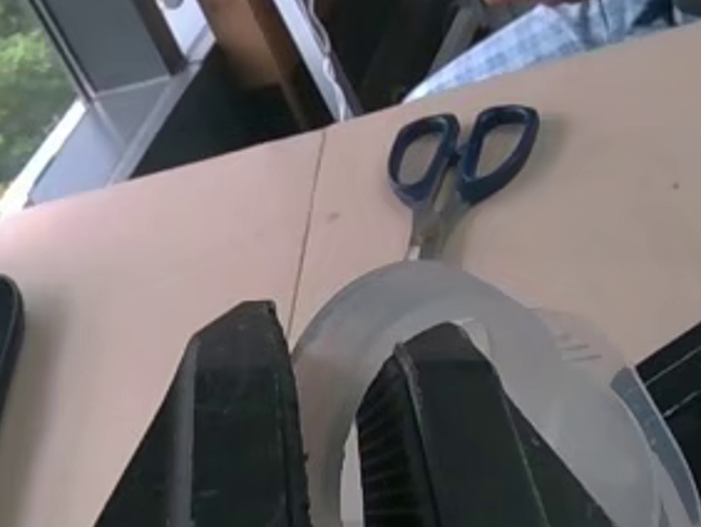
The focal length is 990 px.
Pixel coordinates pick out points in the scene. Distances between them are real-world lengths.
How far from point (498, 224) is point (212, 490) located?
38.4 centimetres

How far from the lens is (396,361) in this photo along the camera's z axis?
0.09m

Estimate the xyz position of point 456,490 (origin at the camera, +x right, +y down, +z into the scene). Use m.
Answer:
(0.007, 0.016, 0.069)

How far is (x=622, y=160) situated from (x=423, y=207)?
0.285 feet

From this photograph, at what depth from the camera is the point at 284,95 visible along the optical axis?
1.22 m

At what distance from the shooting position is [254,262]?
0.48 m

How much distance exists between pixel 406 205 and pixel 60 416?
18.6 cm

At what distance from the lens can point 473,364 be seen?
0.08 metres

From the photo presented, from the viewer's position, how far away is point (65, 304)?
0.51 meters

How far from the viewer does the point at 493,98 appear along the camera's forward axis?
20.59 inches

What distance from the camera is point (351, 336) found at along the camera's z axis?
10.5 centimetres

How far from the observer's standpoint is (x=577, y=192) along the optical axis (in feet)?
1.45

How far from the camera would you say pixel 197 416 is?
0.07 m

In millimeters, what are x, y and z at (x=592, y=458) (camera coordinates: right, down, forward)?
(29, 24, 122)

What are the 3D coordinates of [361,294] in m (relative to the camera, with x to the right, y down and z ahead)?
(0.001, 0.004, 0.111)

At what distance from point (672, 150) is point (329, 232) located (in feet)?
0.50

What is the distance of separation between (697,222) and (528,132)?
0.312 feet
